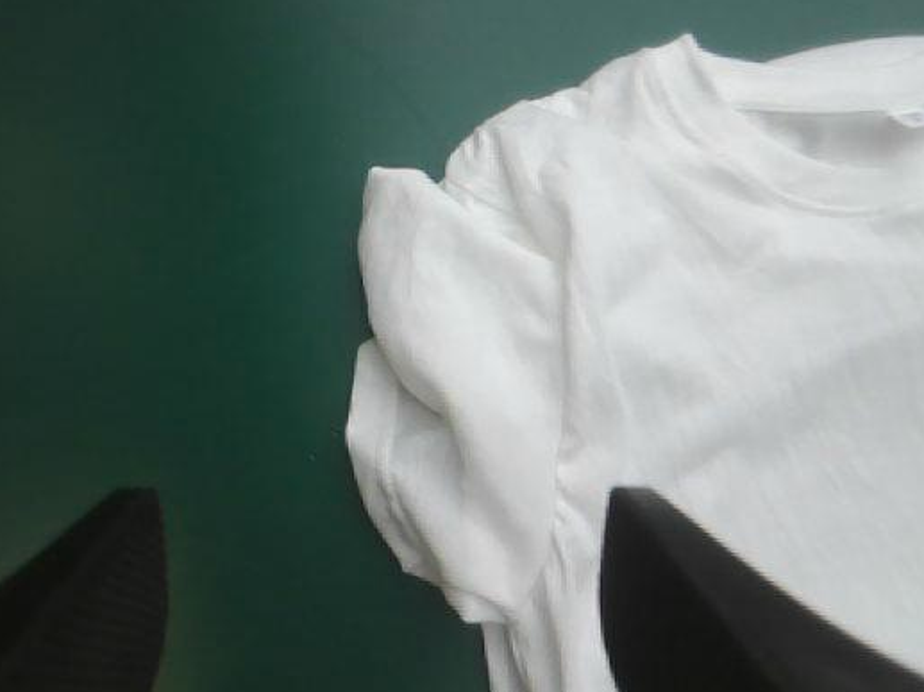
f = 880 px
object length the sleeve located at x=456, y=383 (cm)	16
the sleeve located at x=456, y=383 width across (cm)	9
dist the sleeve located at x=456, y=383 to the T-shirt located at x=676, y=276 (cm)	11
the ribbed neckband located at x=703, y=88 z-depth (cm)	38
